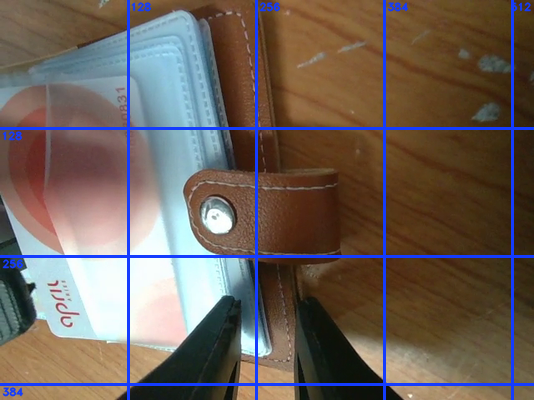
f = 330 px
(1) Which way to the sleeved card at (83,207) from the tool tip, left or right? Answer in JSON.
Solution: {"estimate": "left"}
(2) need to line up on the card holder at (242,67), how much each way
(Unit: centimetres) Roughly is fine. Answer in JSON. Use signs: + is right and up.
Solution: {"right_cm": -1, "up_cm": 7}
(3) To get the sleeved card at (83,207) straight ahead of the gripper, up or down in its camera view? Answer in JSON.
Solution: {"estimate": "up"}
